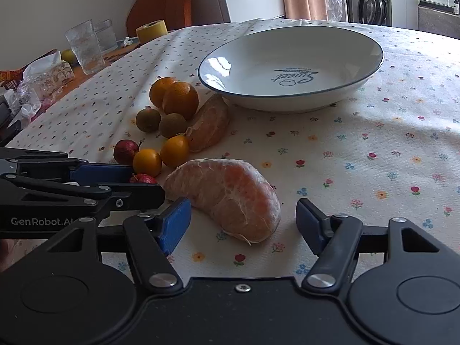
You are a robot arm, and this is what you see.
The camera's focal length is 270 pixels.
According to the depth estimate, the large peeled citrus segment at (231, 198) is 16.9 cm from the camera.
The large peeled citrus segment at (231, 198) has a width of 4.5 cm.
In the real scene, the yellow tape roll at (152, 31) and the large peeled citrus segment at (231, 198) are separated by 59.7 cm, point to point.
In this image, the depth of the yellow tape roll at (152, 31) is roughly 62.8 cm.
